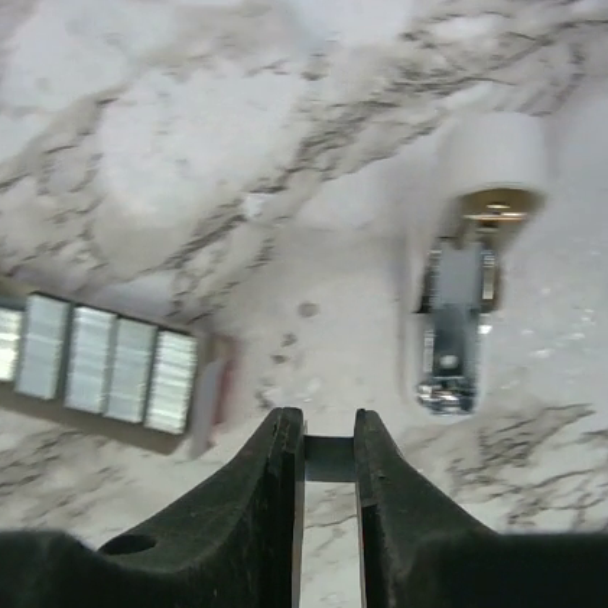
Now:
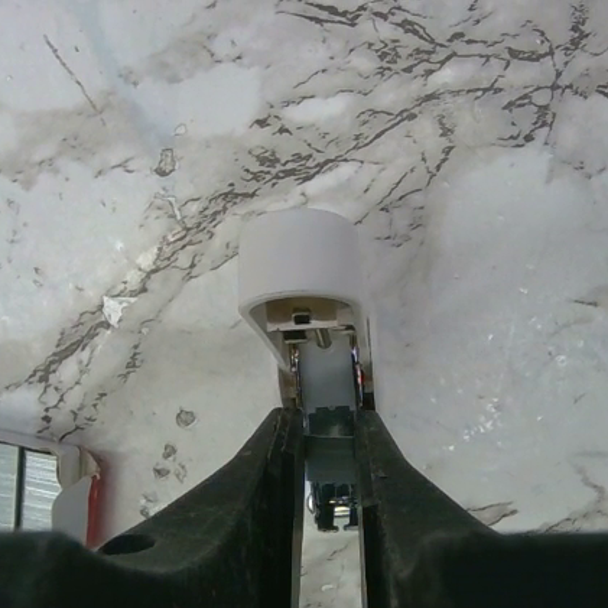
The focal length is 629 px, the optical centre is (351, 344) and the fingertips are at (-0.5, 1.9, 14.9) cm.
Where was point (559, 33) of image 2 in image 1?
out of view
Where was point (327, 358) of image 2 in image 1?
[459, 261]
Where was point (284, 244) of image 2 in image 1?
[498, 139]
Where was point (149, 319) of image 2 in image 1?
[283, 216]
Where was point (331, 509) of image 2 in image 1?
[441, 397]
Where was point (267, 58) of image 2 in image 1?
out of view
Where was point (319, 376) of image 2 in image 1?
[450, 276]
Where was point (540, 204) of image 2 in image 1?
out of view
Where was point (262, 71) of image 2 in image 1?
out of view
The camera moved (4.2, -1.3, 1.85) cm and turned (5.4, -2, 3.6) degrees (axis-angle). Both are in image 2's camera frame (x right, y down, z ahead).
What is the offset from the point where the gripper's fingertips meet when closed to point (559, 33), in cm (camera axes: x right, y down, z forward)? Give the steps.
Same point in image 1: out of view, so can't triangulate
Depth ≈ 16.0 cm
Right of the camera = (x − centre x) × depth ÷ focal length = (559 − 351) × 16.0 ÷ 629 = 5.3 cm
Down from the camera = (y − centre y) × depth ÷ focal length = (33 − 344) × 16.0 ÷ 629 = -7.9 cm
From the fingertips = (right, down, depth) − fingertips = (5.3, -7.9, 16.0) − (-0.5, 1.9, 14.9) = (5.8, -9.8, 1.1) cm
Between the fingers? no
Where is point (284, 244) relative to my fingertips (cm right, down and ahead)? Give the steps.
Same point in image 1: (498, 139)
Lens distortion: small
With the camera's turn undone = (498, 139) rotated by (-5.4, 2, -3.6) degrees = (506, 192)
Disparity in x = 506 − 284 = 222 px
Pixels from centre = 506 − 351 = 155 px
Depth = (focal length × move right − pixels from centre × move ahead) ÷ disparity = (629 × 4.2 − 155 × 1.85) ÷ 222 = (2641.8 − 286.75) ÷ 222 = 2355.05 ÷ 222 = 10.6 cm
Right of the camera = (x − centre x) × depth ÷ focal length = (284 − 351) × 10.6 ÷ 629 = -1.1 cm
Down from the camera = (y − centre y) × depth ÷ focal length = (244 − 344) × 10.6 ÷ 629 = -1.7 cm
From the fingertips = (right, down, depth) − fingertips = (-1.1, -1.7, 10.6) − (-0.5, 1.9, 14.9) = (-0.6, -3.6, -4.3) cm
Between the fingers? no
